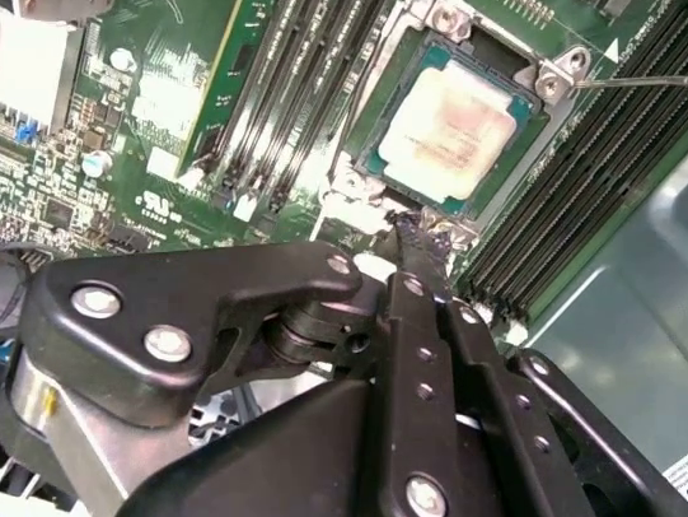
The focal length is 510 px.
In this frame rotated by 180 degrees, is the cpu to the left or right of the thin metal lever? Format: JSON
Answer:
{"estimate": "right"}
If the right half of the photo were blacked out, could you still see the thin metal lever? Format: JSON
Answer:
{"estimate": "no"}
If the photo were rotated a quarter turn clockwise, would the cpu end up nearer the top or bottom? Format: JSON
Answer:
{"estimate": "bottom"}
